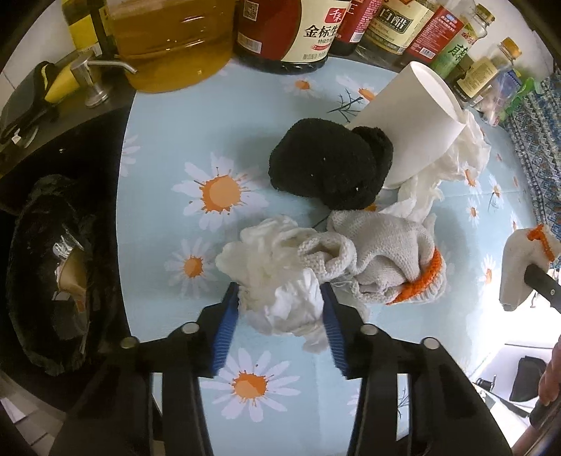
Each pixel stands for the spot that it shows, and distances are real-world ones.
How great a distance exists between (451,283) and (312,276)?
7.14 inches

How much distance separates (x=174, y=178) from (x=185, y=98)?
3.14 inches

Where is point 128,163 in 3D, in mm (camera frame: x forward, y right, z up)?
(130, -118, 54)

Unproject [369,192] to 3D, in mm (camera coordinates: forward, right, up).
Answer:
(124, 54, 26)

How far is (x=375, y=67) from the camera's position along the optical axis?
0.205 meters

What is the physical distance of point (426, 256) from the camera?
11.0 centimetres

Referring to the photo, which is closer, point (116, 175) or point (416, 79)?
point (416, 79)

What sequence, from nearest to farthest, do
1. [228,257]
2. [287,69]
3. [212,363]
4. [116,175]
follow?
[212,363], [228,257], [116,175], [287,69]

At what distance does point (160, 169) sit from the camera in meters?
0.135

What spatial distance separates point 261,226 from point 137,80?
182 mm

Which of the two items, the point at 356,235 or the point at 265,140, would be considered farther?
the point at 265,140

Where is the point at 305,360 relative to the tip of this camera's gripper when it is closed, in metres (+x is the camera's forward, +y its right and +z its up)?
(0.001, 0.017, -0.053)

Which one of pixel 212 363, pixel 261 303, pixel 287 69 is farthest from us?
pixel 287 69

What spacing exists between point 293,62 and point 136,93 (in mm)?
154

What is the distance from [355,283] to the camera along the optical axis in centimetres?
11.5

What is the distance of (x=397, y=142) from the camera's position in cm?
11.4

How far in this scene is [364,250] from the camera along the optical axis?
11.2 cm

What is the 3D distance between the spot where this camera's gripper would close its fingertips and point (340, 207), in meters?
0.064

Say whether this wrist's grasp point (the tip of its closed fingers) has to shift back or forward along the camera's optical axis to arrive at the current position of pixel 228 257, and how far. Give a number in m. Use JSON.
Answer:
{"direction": "back", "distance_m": 0.019}

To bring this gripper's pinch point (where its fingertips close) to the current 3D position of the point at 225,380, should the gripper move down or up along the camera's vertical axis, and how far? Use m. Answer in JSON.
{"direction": "down", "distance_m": 0.064}

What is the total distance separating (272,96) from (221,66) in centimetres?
6.5

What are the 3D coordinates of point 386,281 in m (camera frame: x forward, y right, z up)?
(0.109, 0.059, -0.026)

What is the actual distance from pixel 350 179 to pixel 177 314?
0.133 metres

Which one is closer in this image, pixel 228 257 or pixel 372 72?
pixel 228 257

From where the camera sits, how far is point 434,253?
4.40 inches

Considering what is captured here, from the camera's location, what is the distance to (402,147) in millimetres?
115

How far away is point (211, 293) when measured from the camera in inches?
5.07
